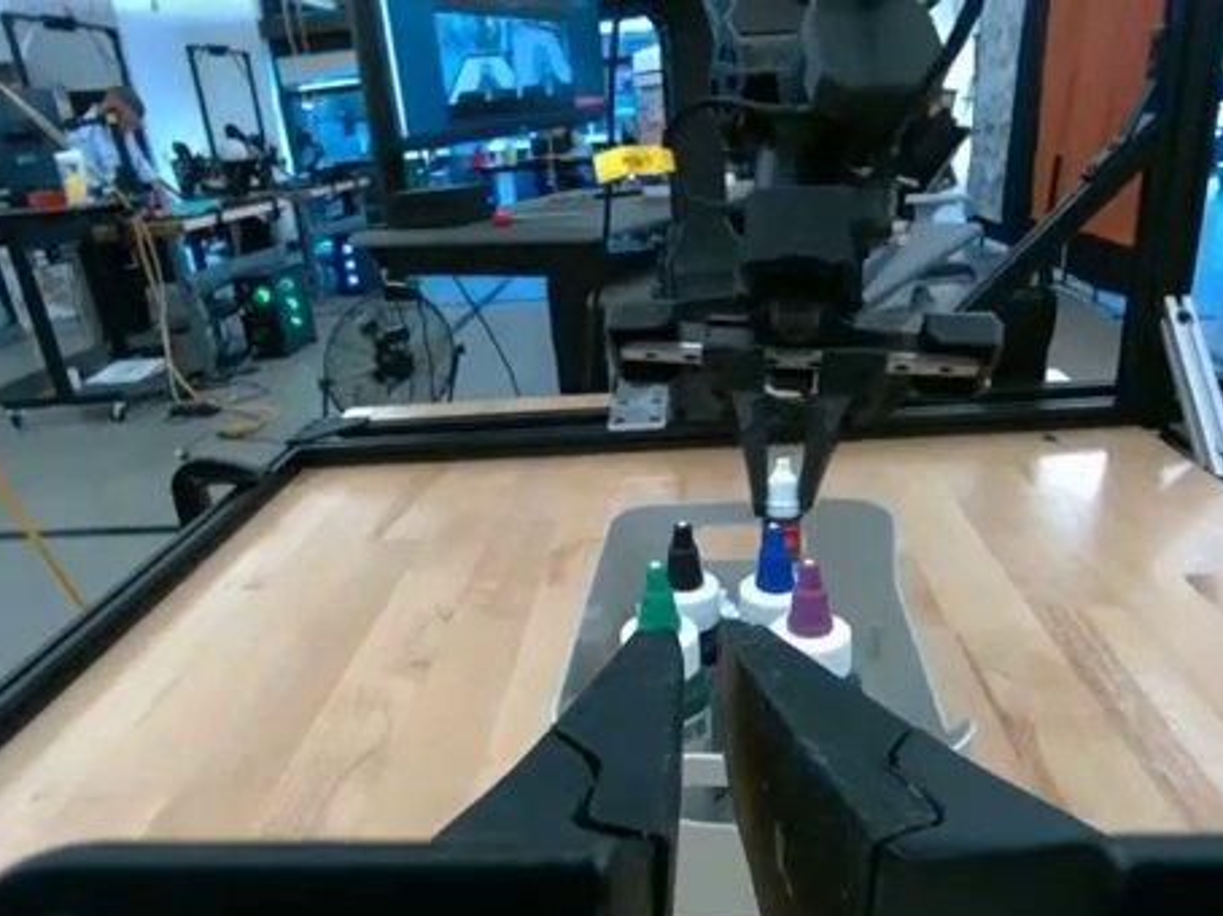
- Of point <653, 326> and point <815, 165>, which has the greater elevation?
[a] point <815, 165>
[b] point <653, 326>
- a
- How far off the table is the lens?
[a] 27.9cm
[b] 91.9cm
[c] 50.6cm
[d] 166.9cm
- a
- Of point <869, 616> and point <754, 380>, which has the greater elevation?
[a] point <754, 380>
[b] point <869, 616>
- a
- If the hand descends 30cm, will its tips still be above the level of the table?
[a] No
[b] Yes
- a
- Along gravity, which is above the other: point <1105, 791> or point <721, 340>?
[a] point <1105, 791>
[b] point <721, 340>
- b
